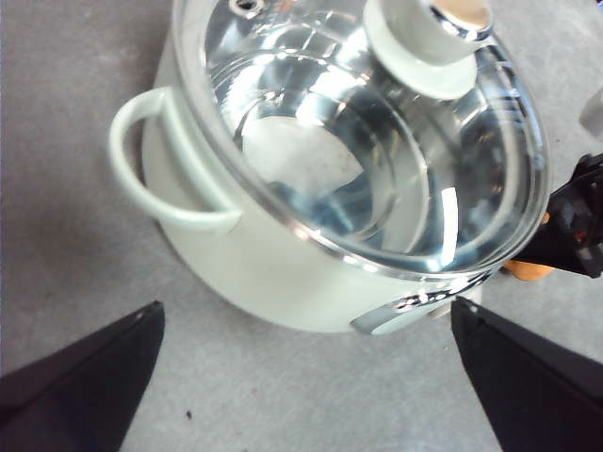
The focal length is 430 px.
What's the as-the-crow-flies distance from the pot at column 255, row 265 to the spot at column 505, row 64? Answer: around 22.6 centimeters
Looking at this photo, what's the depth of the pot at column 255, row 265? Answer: around 22.2 centimeters
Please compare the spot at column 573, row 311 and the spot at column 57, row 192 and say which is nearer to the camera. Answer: the spot at column 57, row 192
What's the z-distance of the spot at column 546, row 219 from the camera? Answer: around 33.4 centimeters
